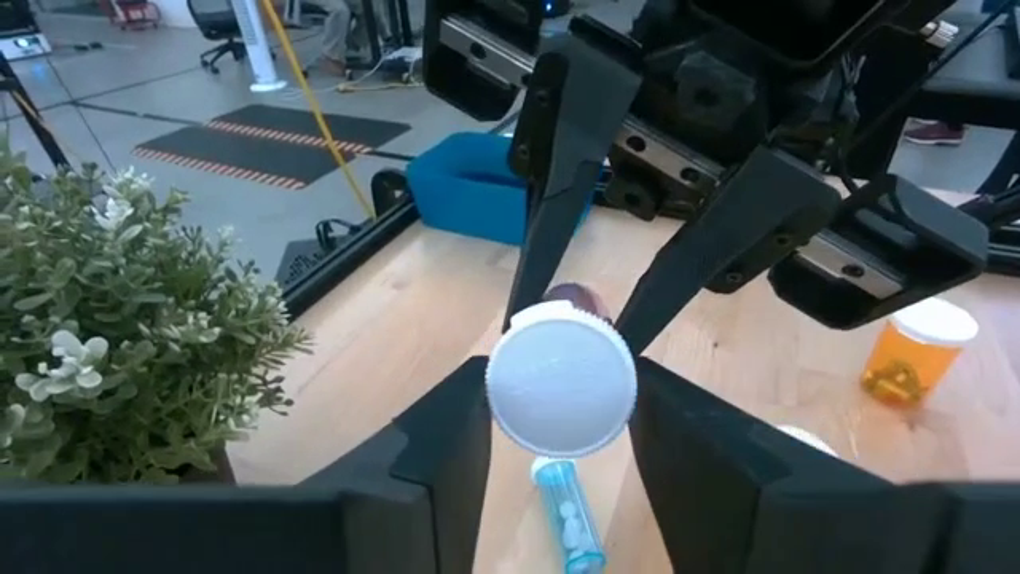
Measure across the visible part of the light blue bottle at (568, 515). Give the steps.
True size ≈ 2.2 cm
Endpoints: (549, 522), (588, 509)
Apparent size = √((588 - 549)² + (522 - 509)²) = 41 px
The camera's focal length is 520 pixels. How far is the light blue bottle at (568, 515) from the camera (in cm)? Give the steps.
Depth = focal length · true size / apparent size = 520 · 2.2 / 41 = 27.9 cm
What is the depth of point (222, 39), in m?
4.647
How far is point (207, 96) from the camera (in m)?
3.921
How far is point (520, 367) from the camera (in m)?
0.090
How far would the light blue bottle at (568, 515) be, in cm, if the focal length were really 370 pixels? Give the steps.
Depth = focal length · true size / apparent size = 370 · 2.2 / 41 = 19.9 cm
